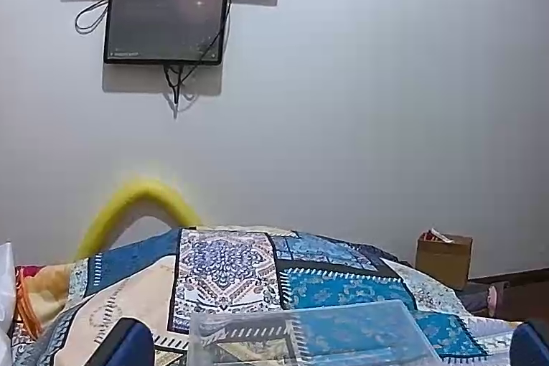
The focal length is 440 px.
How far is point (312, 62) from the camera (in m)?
1.535
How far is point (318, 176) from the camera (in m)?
1.661
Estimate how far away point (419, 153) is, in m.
1.777
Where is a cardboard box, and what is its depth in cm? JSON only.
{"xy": [442, 260], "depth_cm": 157.5}
